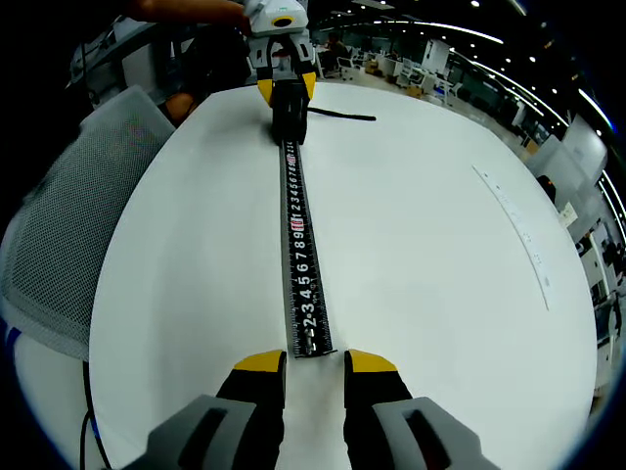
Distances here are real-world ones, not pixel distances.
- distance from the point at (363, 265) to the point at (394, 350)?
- Approximately 73 mm.
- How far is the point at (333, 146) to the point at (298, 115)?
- 65 mm or so.
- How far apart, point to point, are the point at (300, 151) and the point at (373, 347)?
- Looks like 235 mm.
